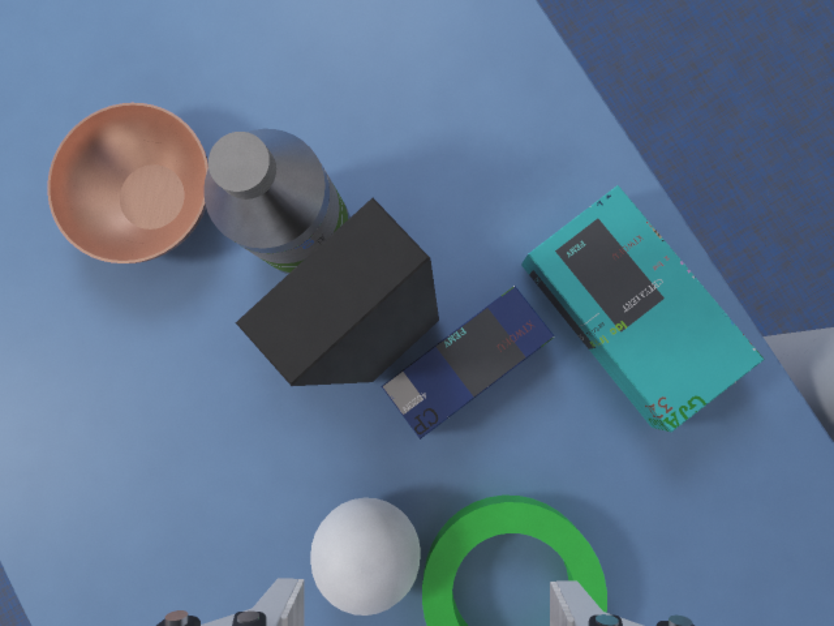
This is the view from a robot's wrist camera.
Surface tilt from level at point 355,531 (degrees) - 38°
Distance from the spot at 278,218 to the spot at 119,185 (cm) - 18.7 centimetres
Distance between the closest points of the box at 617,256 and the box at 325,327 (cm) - 6.8 centimetres
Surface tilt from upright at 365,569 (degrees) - 82°
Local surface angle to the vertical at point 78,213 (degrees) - 40°
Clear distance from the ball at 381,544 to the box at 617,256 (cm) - 15.9 centimetres
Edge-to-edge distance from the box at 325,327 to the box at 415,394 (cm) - 0.8 centimetres
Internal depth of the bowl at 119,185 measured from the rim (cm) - 3.4 centimetres
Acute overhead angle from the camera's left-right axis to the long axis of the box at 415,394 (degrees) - 37°
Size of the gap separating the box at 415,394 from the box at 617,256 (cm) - 1.8 centimetres
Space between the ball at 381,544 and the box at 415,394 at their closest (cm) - 4.4 centimetres
